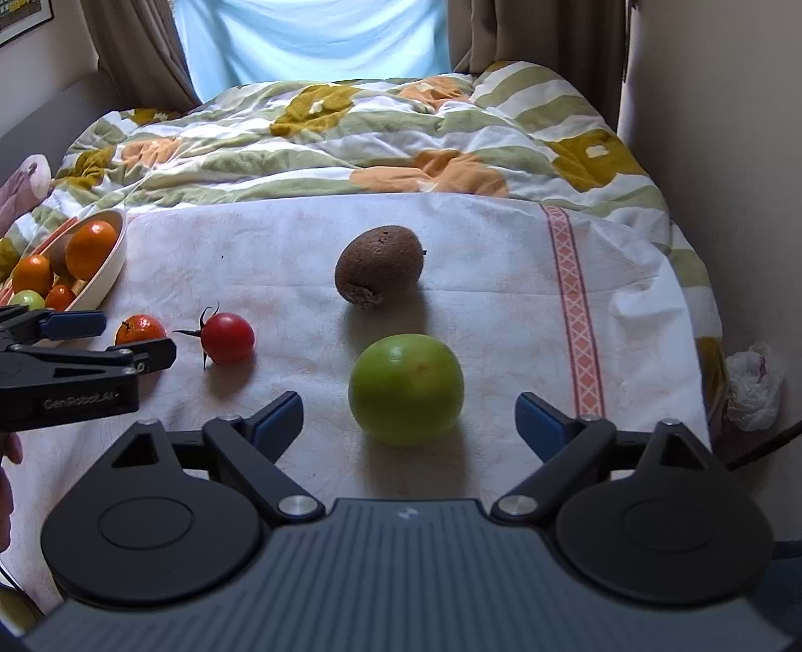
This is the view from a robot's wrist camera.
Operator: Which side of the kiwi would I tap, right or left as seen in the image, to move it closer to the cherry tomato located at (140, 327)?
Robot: Right
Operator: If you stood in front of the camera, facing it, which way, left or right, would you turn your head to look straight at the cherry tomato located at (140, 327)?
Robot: Right
